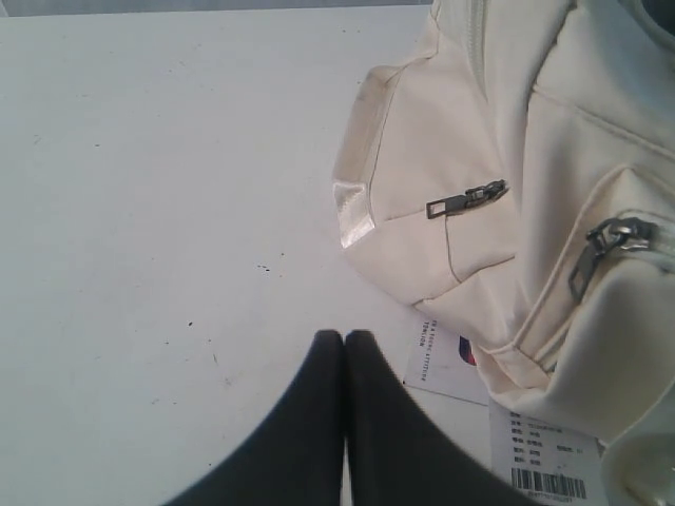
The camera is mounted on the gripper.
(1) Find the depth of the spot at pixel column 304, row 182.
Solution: 36.1 centimetres.
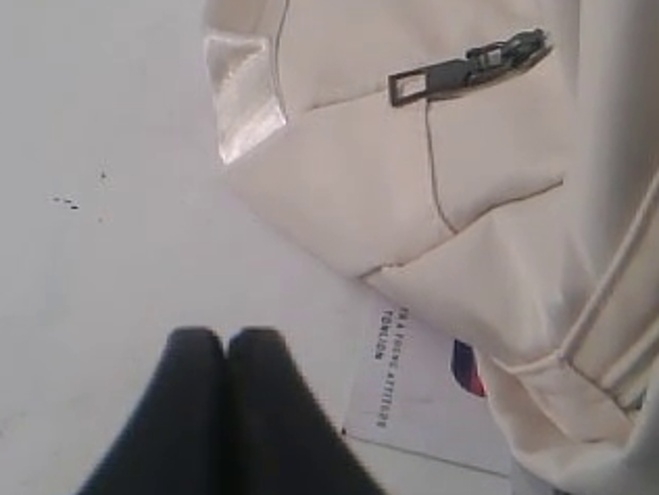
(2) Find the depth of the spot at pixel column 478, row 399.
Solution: 25.5 centimetres.
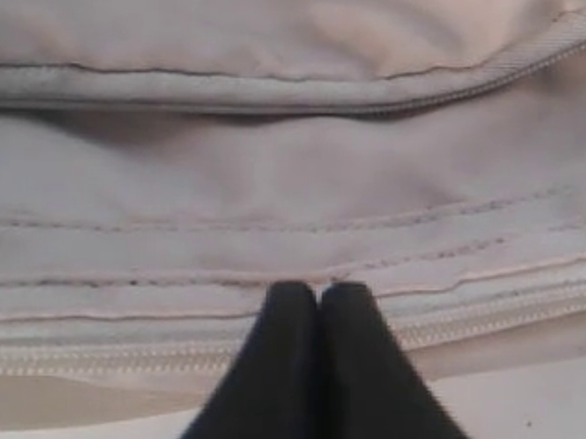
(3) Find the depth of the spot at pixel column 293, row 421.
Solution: 8.7 centimetres.
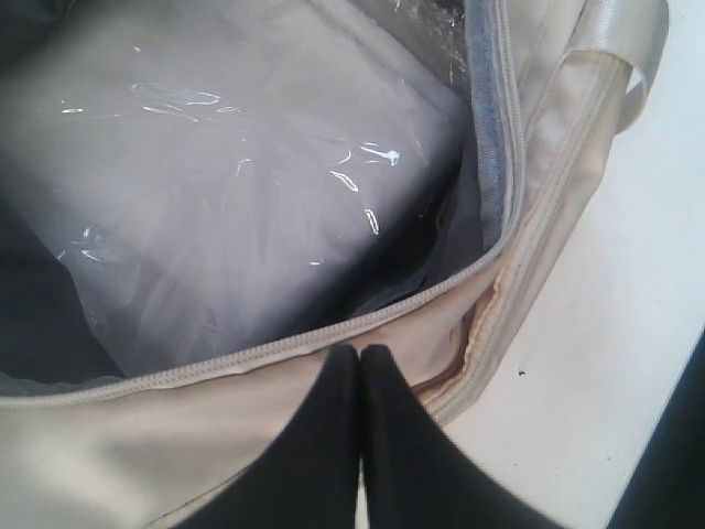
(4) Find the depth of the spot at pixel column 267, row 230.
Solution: 27.9 centimetres.
